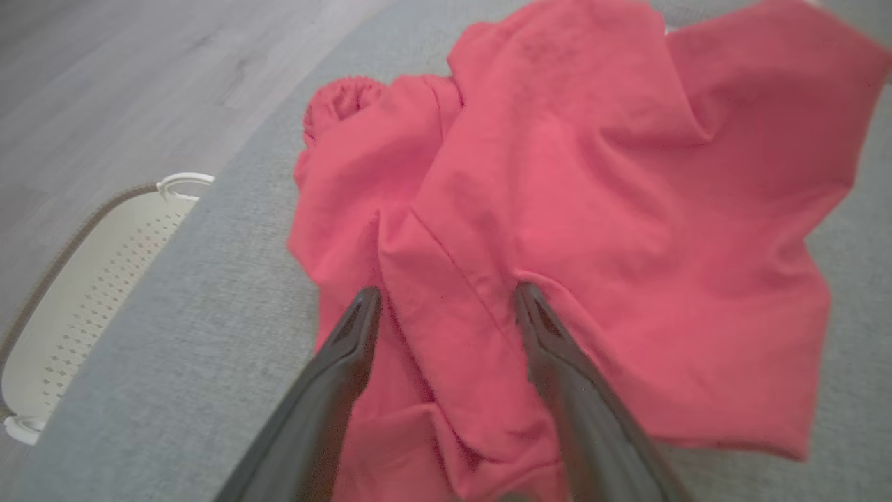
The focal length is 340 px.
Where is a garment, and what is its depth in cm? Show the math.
Location: (592, 222)
Opposite edges: (290, 251), (808, 251)
Apparent span = 808 - 290 = 518 px
Physical span ≈ 16.5 cm
Distance = focal length × physical span / apparent span = 340 × 16.5 / 518 = 10.8 cm
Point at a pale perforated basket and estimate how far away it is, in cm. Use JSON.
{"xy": [84, 279], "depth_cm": 41.5}
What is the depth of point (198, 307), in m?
0.136
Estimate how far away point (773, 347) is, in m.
0.088
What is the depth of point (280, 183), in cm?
16.5
